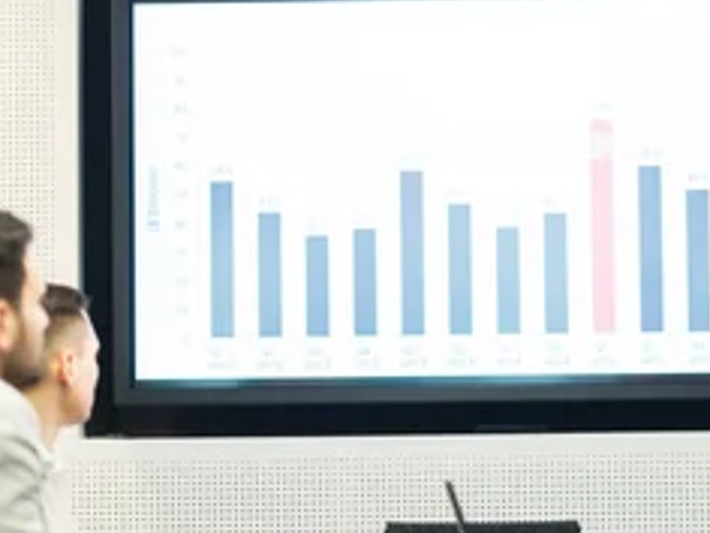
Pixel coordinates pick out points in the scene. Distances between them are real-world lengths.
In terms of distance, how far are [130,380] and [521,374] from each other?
3.64ft

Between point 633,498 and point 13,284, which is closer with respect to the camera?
point 13,284

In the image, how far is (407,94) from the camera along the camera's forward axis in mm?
5377

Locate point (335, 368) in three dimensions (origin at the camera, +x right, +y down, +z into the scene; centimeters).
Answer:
(-6, 29, 538)

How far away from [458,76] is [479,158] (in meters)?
0.24

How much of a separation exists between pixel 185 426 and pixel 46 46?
1.14m

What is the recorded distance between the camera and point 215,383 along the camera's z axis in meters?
5.38

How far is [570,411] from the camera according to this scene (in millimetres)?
5378

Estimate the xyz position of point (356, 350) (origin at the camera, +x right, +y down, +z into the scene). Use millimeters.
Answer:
(5, 240, 5374)

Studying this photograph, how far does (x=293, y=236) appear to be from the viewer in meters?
5.37

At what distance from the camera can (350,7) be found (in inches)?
214

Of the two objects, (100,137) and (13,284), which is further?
(100,137)

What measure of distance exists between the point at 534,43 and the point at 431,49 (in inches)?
11.5

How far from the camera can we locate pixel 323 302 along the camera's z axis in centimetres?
537

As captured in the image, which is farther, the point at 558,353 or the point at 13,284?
the point at 558,353

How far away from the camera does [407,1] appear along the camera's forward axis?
541 centimetres

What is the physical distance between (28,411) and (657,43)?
3.26 metres

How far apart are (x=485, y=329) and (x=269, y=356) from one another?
622mm

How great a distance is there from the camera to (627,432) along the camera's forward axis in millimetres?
5304

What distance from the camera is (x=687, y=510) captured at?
17.0ft

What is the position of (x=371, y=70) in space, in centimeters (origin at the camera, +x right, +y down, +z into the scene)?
(5, -56, 539)
